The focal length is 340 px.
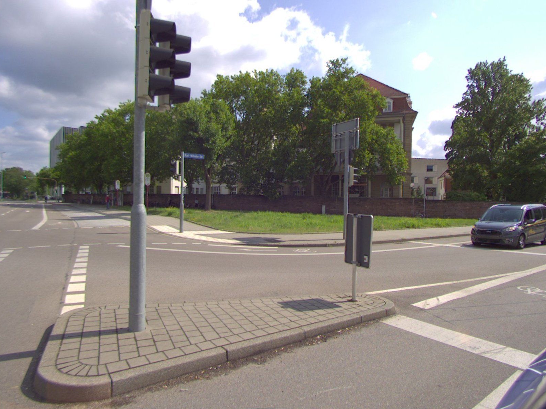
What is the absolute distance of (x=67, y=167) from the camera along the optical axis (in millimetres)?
64135

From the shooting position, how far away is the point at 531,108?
4478cm

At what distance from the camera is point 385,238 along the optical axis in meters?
15.4

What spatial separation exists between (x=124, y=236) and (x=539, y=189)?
157 feet

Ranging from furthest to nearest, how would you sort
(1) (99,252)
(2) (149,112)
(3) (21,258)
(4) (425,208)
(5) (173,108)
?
(4) (425,208)
(1) (99,252)
(3) (21,258)
(5) (173,108)
(2) (149,112)

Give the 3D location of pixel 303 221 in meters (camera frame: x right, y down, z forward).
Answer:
(1.90, 0.99, 21.36)

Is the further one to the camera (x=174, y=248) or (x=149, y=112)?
(x=174, y=248)

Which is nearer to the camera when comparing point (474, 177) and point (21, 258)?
point (21, 258)

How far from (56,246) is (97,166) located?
56.6m

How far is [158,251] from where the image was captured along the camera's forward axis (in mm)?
9863

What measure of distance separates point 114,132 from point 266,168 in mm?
26991

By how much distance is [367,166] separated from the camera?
44889 millimetres

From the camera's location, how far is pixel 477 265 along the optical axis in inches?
362

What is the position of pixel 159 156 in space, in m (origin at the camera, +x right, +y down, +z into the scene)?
(-17.38, -7.00, 51.30)

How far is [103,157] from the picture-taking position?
55576 mm

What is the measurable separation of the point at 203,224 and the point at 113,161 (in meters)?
40.4

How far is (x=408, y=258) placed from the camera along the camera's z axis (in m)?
10.3

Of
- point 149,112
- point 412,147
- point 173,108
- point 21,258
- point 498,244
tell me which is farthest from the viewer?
point 412,147

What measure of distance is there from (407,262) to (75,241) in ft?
33.9

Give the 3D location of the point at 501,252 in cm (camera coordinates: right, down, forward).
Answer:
(795, 161, 1200)

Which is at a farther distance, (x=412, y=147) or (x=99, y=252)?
(x=412, y=147)

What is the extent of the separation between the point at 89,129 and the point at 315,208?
49.0 meters

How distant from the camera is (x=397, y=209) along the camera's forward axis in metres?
42.1
